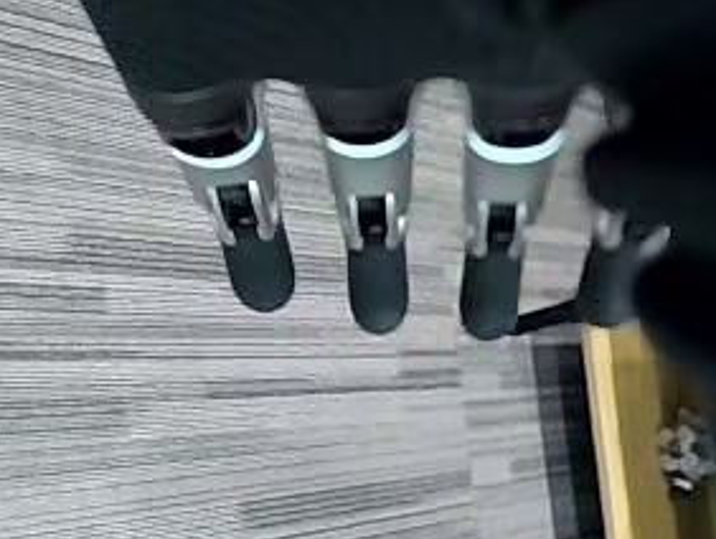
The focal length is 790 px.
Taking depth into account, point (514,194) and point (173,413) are 607 millimetres apart.
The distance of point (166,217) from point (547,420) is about 499 millimetres.
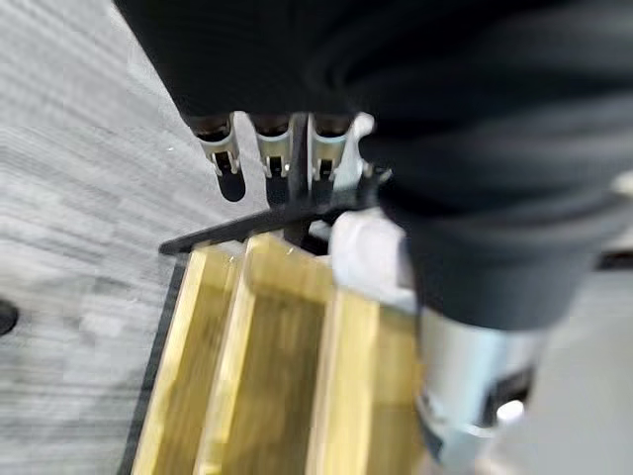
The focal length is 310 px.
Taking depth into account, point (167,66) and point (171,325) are 572 millimetres apart.
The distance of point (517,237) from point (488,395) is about 79 millimetres.
